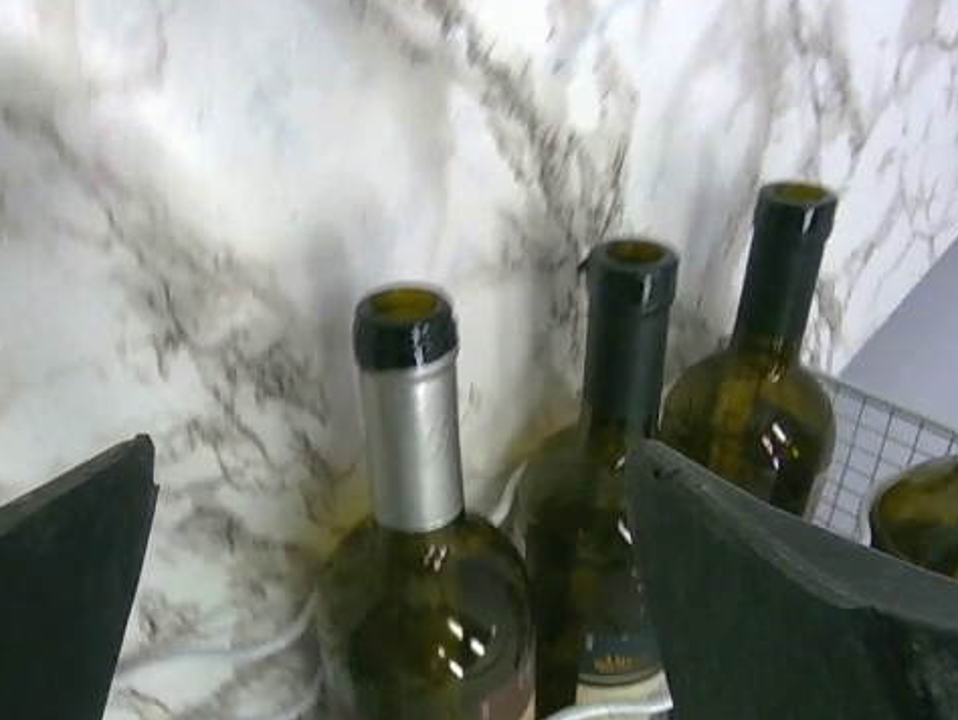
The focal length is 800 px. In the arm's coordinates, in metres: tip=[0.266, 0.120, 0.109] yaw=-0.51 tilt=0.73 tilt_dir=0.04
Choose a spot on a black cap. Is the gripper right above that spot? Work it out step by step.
Black cap: pixel (403, 324)
Going straight down, the gripper lands at: (183, 289)
Offset right in the image ~ 0.040 m
Offset up in the image ~ -0.004 m
Image right, in the arm's axes = (cos(yaw), sin(yaw)) = (cos(-0.51), sin(-0.51)) = (0.873, -0.488)
Image up, in the arm's axes = (-sin(yaw), cos(yaw)) = (0.488, 0.873)
Move = offset right * image right + offset up * image up = 0.040 * (0.873, -0.488) + (-0.004) * (0.488, 0.873) = (0.033, -0.023) m
New position = tip + move = (0.266, 0.120) + (0.033, -0.023) = (0.299, 0.097) m
Length of the move = sqrt(0.033**2 + (-0.023)**2) = 0.040 m
Lined up (within 0.02 m)? 0.040 >= 0.02, so no
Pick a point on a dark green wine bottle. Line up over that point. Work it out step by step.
Dark green wine bottle: pixel (572, 510)
Going straight down, the gripper lands at: (183, 289)
Offset right in the image ~ 0.114 m
Offset up in the image ~ -0.106 m
Image right, in the arm's axes = (cos(yaw), sin(yaw)) = (cos(-0.51), sin(-0.51)) = (0.873, -0.488)
Image up, in the arm's axes = (-sin(yaw), cos(yaw)) = (0.488, 0.873)
Move = offset right * image right + offset up * image up = 0.114 * (0.873, -0.488) + (-0.106) * (0.488, 0.873) = (0.048, -0.148) m
New position = tip + move = (0.266, 0.120) + (0.048, -0.148) = (0.314, -0.028) m
Length of the move = sqrt(0.048**2 + (-0.148)**2) = 0.156 m
Already lined up (within 0.02 m)? 0.156 >= 0.02, so no
